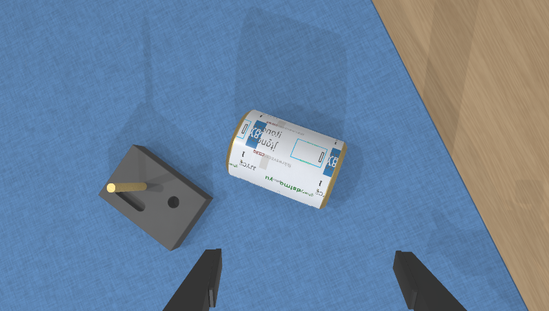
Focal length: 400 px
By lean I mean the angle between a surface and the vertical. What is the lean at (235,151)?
around 71 degrees
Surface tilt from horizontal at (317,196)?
around 41 degrees
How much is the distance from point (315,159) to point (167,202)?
around 7 inches
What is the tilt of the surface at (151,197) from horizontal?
around 0 degrees
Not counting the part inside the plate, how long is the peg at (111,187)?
around 3 inches
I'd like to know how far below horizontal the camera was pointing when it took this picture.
around 82 degrees
